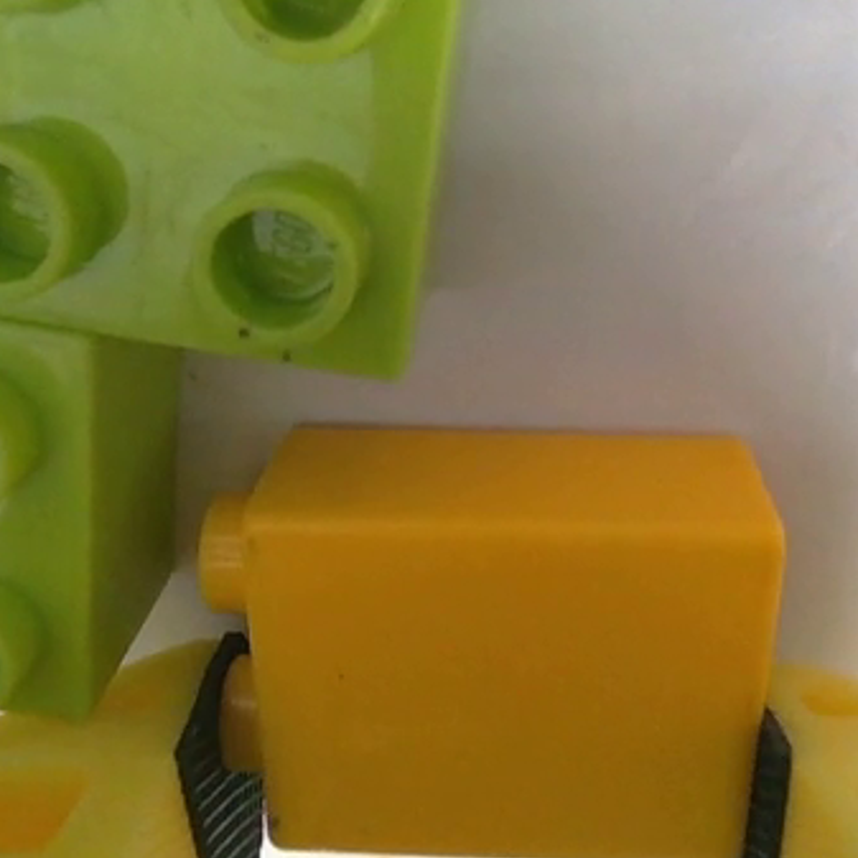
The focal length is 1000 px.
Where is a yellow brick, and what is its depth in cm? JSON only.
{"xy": [515, 581], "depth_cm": 6.9}
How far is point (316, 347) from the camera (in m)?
0.062
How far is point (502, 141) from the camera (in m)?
0.074
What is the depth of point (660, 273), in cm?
7.7
